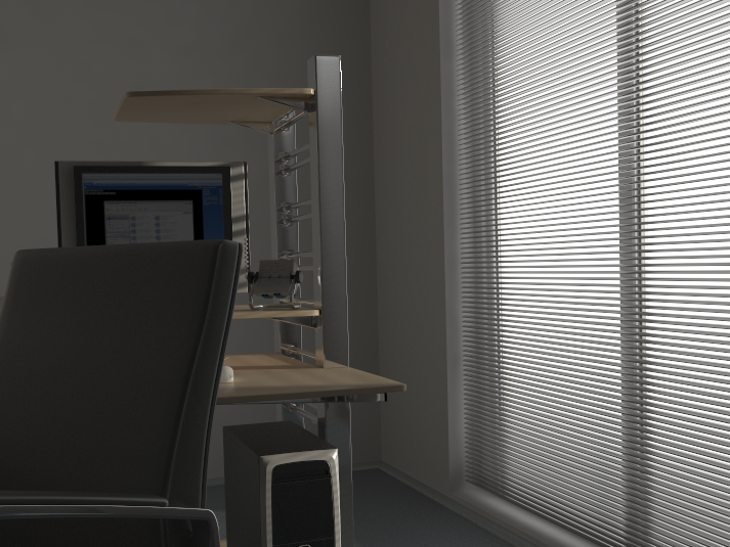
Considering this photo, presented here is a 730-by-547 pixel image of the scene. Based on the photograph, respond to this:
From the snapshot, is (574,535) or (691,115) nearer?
(691,115)

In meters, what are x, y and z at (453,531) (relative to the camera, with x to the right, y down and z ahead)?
(0.33, 0.97, 3.36)

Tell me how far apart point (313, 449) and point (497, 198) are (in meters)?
1.54

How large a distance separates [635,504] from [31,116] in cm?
291

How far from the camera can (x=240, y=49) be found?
4248 mm

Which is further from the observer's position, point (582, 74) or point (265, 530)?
point (582, 74)

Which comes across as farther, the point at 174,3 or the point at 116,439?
the point at 174,3

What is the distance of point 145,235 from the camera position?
2.52 metres

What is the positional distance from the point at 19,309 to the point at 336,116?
118cm

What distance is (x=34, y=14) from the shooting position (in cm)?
395

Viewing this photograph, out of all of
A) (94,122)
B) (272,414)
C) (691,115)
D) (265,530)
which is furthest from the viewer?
(272,414)

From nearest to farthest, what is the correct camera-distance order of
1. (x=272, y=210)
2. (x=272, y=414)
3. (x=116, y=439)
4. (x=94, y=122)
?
1. (x=116, y=439)
2. (x=272, y=210)
3. (x=94, y=122)
4. (x=272, y=414)

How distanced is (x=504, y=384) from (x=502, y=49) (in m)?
1.25

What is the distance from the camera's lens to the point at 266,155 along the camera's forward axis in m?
4.29

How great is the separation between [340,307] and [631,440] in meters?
0.97

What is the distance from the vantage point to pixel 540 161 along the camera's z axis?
10.3 ft

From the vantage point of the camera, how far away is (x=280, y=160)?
9.41 ft

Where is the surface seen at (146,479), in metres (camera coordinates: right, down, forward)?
(-0.29, 0.27, 1.18)

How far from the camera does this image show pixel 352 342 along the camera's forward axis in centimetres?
444

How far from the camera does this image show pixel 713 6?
7.72ft

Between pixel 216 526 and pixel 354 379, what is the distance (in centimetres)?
101

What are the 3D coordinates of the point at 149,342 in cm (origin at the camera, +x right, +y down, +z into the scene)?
(-30, 10, 126)

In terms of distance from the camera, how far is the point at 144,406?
4.01 feet
